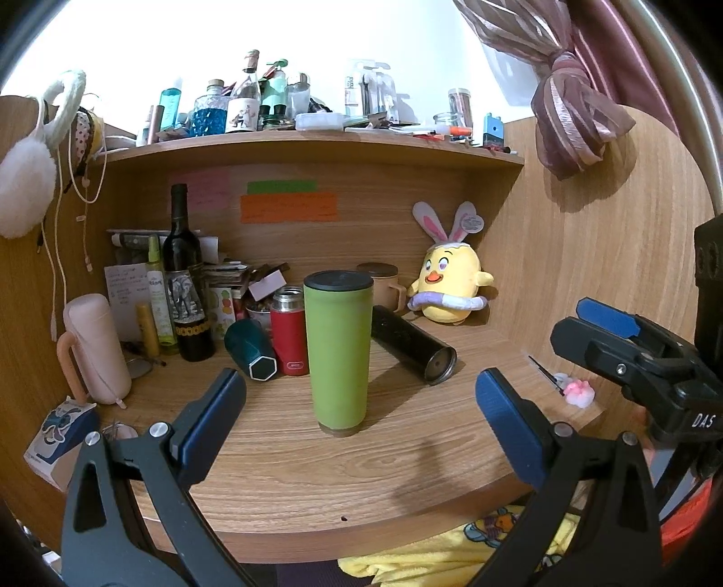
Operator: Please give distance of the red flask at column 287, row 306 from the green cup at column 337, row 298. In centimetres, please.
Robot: 16.3 centimetres
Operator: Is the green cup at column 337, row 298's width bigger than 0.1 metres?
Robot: no
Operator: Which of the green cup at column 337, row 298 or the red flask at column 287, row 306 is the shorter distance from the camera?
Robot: the green cup
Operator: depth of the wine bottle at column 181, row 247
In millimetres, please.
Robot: 365 millimetres
